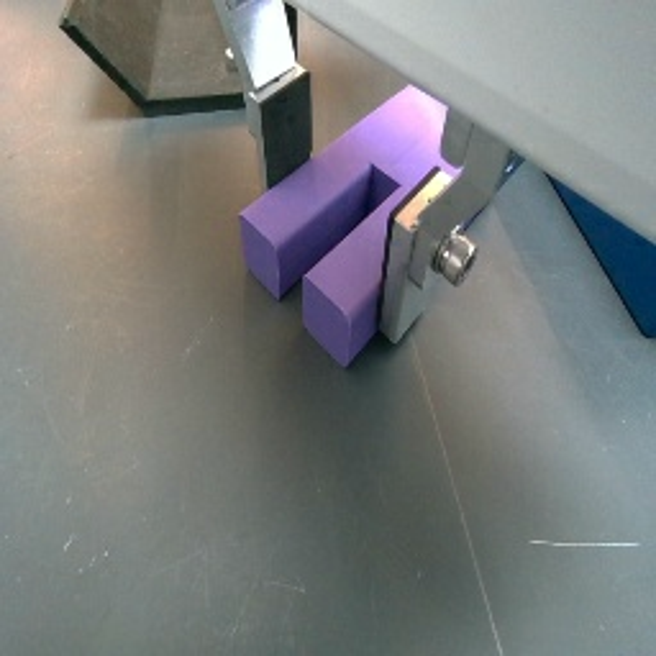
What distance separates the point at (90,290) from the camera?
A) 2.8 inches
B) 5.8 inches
B)
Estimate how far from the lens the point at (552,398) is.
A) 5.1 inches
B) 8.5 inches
A)
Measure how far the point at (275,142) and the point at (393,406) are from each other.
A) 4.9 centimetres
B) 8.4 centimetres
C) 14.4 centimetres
B)
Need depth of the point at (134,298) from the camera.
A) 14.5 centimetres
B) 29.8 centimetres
A)
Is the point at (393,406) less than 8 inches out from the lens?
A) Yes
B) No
A)
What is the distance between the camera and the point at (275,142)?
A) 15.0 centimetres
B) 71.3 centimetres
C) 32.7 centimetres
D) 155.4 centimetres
A)
